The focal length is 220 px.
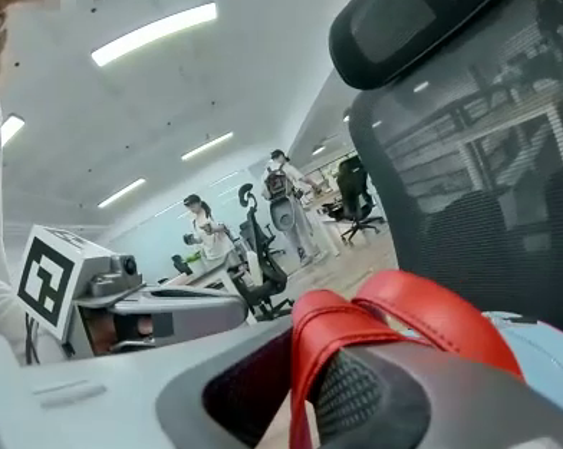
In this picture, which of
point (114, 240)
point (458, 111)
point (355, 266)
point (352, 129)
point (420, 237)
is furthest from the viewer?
point (114, 240)

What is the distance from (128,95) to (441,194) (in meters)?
4.25

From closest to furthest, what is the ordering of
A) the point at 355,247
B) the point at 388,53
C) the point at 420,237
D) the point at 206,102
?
the point at 388,53 → the point at 420,237 → the point at 355,247 → the point at 206,102

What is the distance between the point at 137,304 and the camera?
0.15 m

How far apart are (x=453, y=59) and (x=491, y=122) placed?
0.09 metres

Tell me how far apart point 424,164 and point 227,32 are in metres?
3.72

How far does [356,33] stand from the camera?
0.25 metres

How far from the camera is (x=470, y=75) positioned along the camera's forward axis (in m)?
0.16

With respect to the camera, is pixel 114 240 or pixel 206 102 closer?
pixel 206 102

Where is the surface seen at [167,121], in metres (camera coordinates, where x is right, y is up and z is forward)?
(-2.411, 2.127, 4.023)

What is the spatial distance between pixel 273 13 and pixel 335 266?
147.63 inches

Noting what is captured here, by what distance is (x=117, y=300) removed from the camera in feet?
0.50

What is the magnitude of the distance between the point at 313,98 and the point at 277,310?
9.968ft

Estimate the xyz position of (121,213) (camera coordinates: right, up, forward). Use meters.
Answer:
(-4.468, 0.285, 5.376)

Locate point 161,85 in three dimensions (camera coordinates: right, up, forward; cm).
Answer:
(-204.2, 229.5, 302.3)

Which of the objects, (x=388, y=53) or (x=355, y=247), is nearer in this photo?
(x=388, y=53)

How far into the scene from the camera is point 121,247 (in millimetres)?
5292

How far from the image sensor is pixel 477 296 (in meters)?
0.22

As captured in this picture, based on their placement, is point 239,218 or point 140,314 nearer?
point 140,314

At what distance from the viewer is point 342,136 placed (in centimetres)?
616.4

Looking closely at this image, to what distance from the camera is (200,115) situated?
441.5cm

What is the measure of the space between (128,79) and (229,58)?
1658 millimetres

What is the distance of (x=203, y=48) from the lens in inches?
104.82
